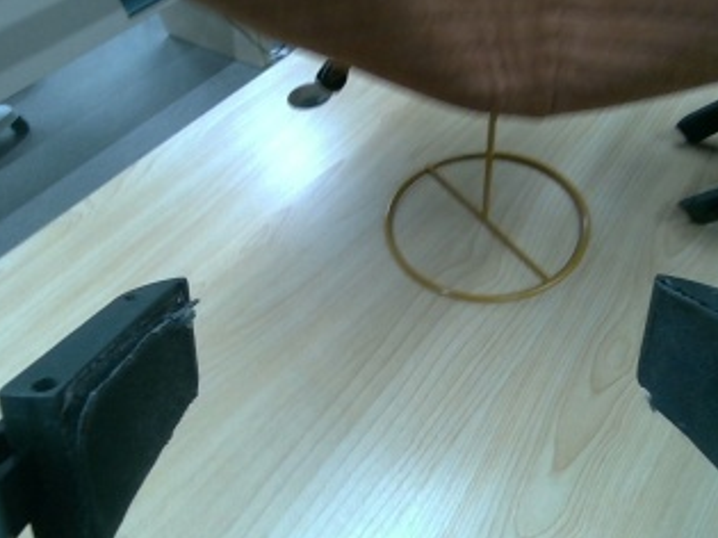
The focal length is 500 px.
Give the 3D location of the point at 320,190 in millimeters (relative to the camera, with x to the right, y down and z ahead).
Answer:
(-34, -69, 438)

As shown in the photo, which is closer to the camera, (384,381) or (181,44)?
(384,381)

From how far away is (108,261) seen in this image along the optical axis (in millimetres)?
423

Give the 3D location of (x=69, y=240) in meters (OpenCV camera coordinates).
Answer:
(-0.261, -0.026, 0.446)

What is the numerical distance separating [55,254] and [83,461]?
0.445 metres

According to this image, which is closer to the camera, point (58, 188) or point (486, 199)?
point (486, 199)

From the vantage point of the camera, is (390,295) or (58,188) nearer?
(390,295)

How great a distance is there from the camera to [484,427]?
0.292 metres

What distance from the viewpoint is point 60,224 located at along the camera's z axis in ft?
1.513

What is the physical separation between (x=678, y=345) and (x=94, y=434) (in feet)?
0.300

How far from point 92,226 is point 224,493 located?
0.941 feet

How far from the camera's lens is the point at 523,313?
0.335 meters

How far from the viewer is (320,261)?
38.9 cm

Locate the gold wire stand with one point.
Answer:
(491, 224)

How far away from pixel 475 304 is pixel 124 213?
32.8 cm

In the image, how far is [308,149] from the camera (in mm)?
476

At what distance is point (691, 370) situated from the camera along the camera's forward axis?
8.1cm

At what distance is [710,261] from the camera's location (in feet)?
1.108
